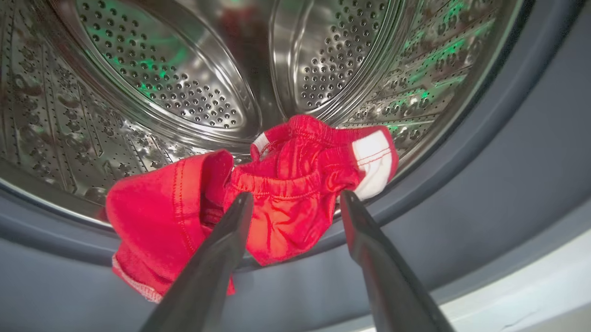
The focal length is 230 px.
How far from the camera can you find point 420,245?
0.120 m

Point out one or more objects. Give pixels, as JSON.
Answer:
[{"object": "grey gasket", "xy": [508, 184]}, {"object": "steel drum", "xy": [184, 91]}]

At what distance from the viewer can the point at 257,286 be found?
0.538 ft

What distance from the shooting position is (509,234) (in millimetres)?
85

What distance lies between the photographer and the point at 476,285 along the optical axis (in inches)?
3.64

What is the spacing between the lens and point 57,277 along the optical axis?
0.132m

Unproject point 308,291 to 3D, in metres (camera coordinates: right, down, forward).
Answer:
(0.010, 0.089, 0.150)

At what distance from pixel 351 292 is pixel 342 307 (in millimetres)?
10

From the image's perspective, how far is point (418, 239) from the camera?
12.3cm

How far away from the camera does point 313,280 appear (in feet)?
0.505

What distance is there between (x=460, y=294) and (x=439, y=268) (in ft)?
0.043

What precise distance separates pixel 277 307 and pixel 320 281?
0.111 ft

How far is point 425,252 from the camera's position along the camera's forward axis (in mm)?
117

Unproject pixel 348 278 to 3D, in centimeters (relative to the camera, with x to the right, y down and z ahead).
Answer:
(3.5, 7.6, 14.3)
